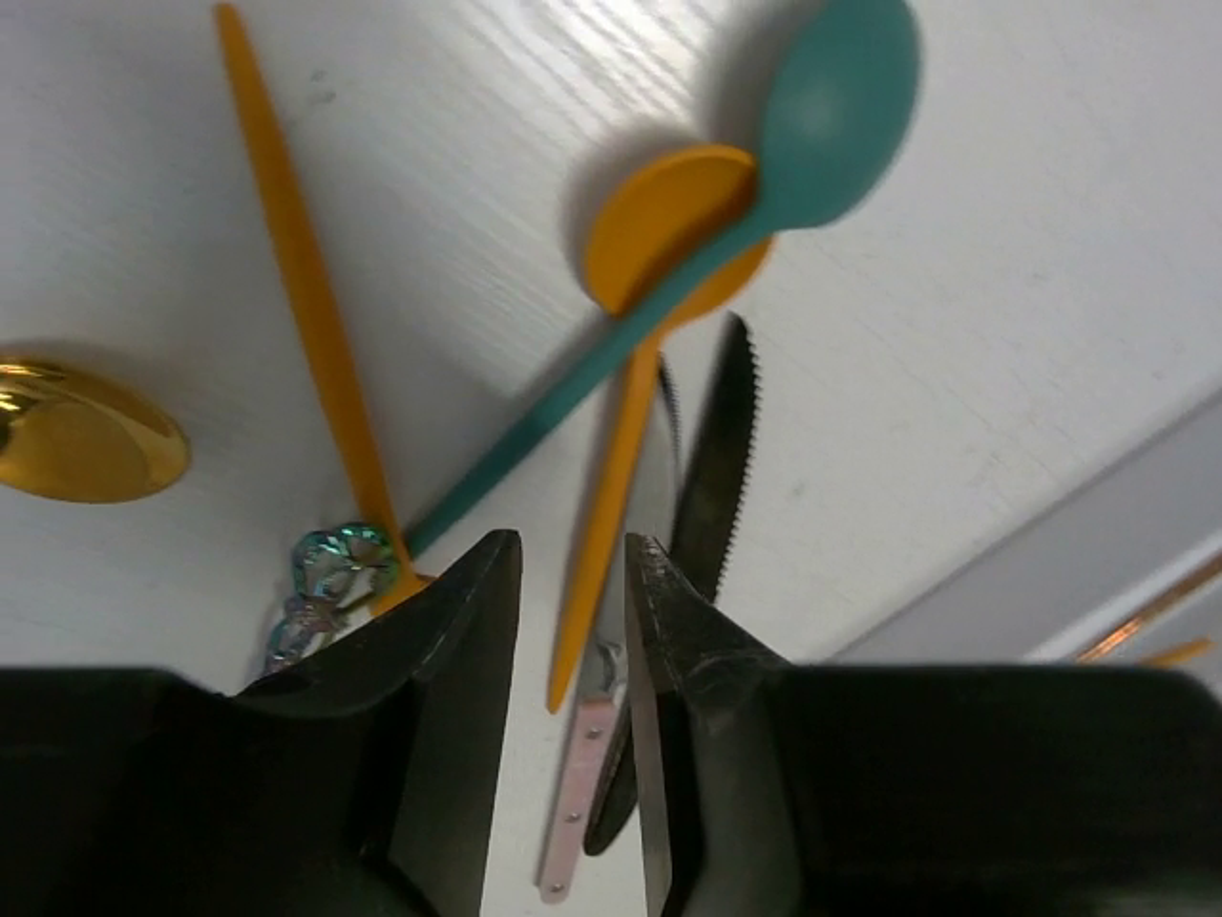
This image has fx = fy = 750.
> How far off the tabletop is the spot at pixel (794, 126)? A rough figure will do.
19 mm
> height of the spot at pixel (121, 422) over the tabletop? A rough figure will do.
17 mm
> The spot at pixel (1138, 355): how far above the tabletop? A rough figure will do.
0 mm
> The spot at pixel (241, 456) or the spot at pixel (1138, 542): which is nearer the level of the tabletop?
the spot at pixel (241, 456)
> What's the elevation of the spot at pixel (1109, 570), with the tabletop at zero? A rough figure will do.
29 mm
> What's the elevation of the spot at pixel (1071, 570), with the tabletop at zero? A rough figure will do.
21 mm
